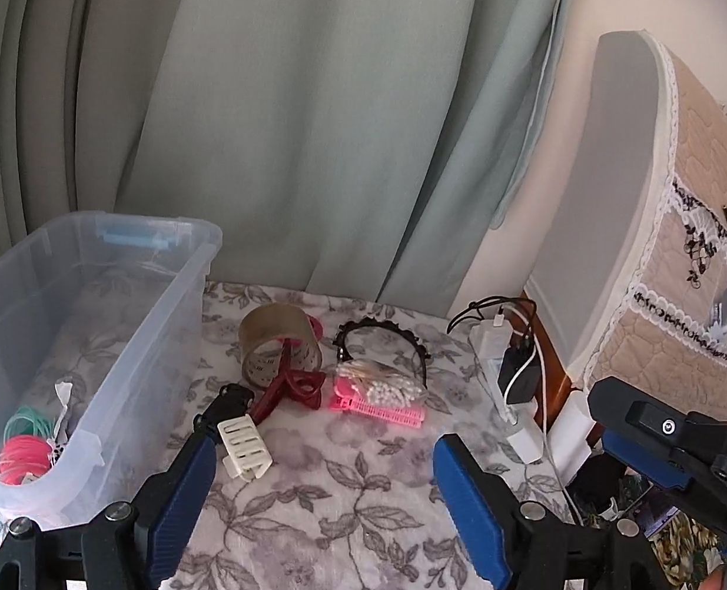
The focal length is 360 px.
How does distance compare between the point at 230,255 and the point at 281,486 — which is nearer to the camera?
the point at 281,486

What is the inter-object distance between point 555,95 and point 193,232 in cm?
51.1

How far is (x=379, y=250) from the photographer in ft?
1.618

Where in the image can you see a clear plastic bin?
[148, 340]

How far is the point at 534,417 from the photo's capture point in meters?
0.431

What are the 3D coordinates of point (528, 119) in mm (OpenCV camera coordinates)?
(215, -230, 389)

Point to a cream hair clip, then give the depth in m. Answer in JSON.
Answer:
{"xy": [246, 450], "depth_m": 0.263}

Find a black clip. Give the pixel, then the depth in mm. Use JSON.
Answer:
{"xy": [230, 402], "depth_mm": 324}

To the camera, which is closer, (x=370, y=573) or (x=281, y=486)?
(x=370, y=573)

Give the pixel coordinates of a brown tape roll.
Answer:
[277, 340]

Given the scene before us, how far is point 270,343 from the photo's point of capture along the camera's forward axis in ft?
1.464

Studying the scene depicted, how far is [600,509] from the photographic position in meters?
0.399

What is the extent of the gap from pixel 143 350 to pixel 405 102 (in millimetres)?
360

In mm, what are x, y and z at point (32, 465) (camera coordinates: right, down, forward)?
(-255, 123, 166)

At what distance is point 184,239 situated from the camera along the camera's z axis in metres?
0.324

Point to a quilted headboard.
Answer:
(707, 246)

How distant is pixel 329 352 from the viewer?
17.99 inches

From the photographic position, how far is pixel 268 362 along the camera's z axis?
41.3 cm

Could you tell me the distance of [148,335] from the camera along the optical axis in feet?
0.604

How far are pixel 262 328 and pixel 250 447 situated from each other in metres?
0.123

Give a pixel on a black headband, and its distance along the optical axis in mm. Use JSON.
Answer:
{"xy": [383, 335], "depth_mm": 520}

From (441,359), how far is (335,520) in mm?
290

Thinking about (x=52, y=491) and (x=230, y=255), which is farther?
(x=230, y=255)
